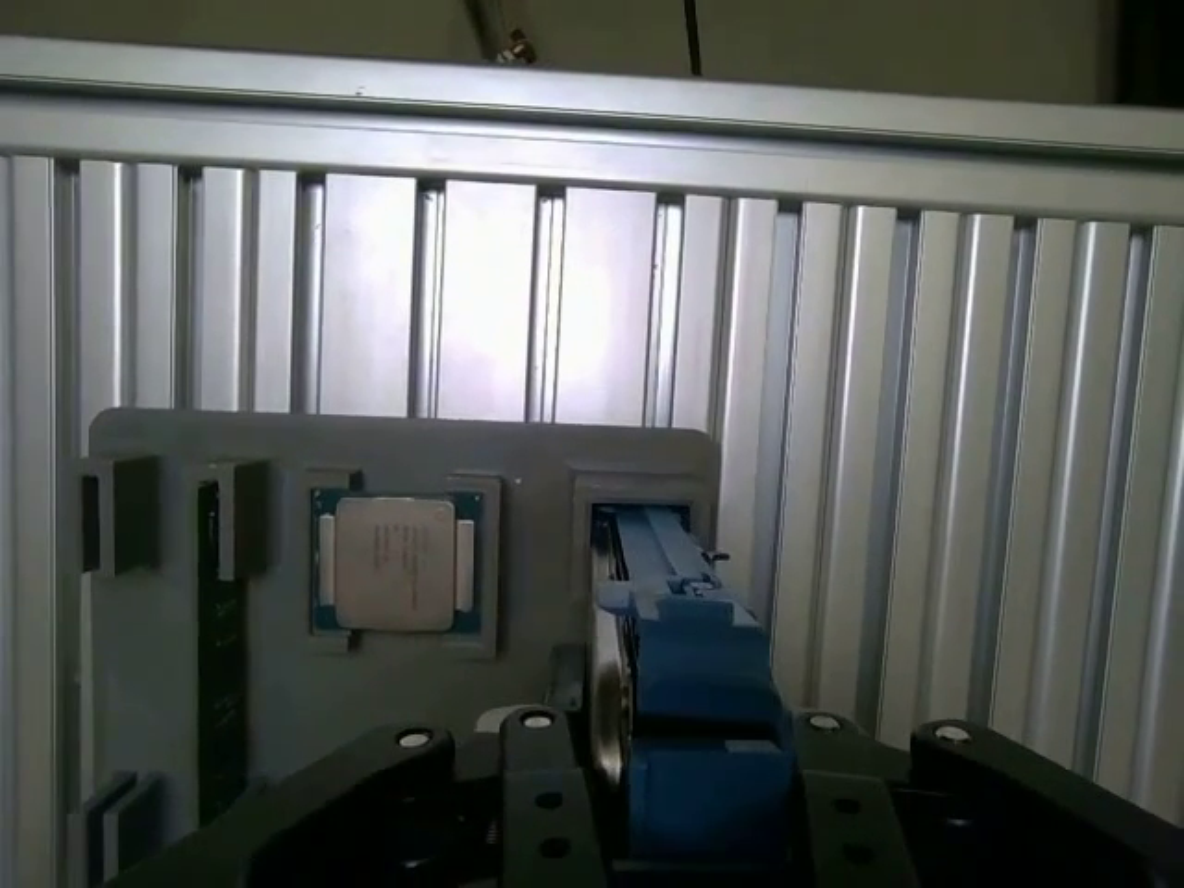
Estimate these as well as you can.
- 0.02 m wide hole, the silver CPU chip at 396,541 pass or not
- No.
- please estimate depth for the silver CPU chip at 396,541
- Roughly 22 cm from the viewpoint.
